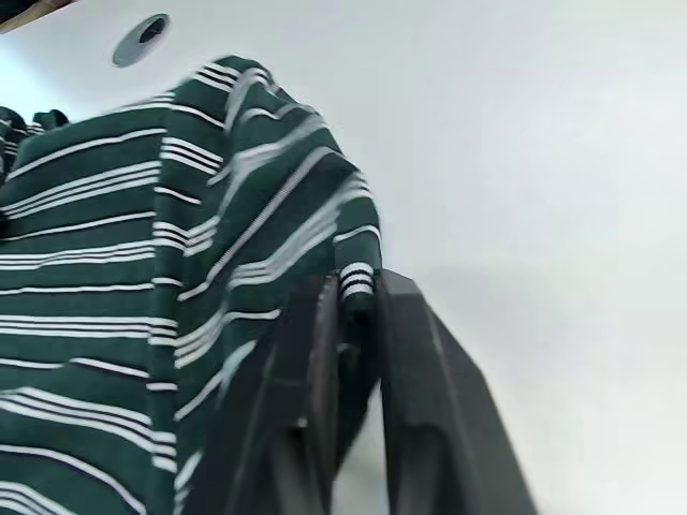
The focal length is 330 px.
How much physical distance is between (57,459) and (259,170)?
143 mm

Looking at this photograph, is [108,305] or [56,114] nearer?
[108,305]

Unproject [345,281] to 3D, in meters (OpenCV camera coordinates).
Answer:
(0.000, 0.003, 0.094)

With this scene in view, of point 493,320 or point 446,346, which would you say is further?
point 493,320

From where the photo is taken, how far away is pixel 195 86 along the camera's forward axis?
17.1 centimetres

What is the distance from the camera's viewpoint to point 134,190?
0.17 meters

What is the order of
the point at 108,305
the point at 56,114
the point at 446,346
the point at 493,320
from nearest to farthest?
the point at 446,346
the point at 493,320
the point at 108,305
the point at 56,114

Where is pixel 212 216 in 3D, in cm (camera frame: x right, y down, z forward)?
(-6.4, -2.7, 15.7)

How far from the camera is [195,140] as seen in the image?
16.6cm

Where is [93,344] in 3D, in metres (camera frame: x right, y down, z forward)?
(-0.115, 0.033, 0.149)

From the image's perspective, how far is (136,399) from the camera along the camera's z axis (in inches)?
5.15

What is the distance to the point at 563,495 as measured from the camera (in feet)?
0.28

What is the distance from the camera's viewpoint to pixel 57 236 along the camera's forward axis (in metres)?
0.19

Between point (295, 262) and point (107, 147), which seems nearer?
point (295, 262)

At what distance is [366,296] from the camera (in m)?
0.09

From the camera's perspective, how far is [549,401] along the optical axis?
93 mm

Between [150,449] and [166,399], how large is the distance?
0.68 inches

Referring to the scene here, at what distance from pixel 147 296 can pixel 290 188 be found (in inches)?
3.29

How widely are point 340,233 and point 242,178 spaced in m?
0.06

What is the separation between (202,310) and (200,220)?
4.6 centimetres

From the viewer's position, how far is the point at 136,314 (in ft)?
0.49

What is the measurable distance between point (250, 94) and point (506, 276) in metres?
0.15

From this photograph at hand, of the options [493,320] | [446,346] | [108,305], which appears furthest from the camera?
[108,305]
